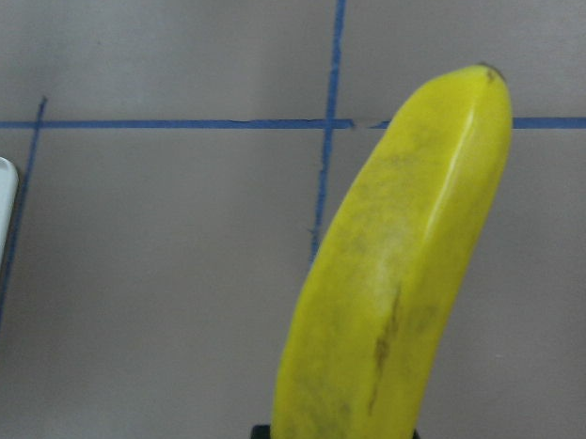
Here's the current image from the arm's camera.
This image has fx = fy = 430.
<question>quick q: the spot at column 517, row 81 under 70 centimeters from the cam? (Y/N)</question>
<answer>Y</answer>
<question>quick q: the spot at column 231, row 155 under 100 centimeters from the cam? (Y/N)</question>
<answer>Y</answer>
<question>quick q: the spot at column 534, row 386 under 22 centimeters from the cam? (Y/N)</question>
<answer>N</answer>
